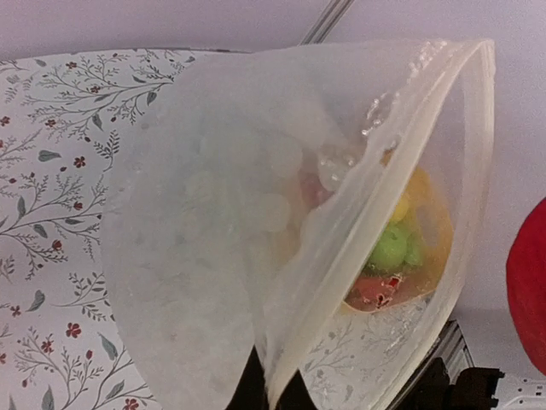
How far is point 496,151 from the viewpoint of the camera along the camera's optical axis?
0.40 m

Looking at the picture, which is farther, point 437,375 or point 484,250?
point 484,250

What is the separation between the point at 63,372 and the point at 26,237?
0.492 feet

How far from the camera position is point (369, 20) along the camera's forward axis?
1.721 ft

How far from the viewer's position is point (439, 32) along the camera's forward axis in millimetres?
419

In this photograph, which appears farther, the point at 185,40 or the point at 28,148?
the point at 185,40

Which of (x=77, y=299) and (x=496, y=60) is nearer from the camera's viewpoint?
(x=77, y=299)

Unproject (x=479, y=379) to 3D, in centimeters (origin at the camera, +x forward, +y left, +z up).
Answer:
(29.2, -30.5, -25.9)

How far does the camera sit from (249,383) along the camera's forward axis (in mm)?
65

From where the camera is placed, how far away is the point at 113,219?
30.1cm

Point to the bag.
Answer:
[281,222]

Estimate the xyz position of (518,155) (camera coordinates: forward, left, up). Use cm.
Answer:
(36.6, -42.1, 7.8)

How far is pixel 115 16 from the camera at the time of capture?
371mm

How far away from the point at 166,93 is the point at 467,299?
69.4 centimetres

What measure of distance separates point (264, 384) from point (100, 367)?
0.26m

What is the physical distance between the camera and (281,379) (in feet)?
0.22

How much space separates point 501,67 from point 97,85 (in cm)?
65.7

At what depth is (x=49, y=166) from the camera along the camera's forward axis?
28.6cm
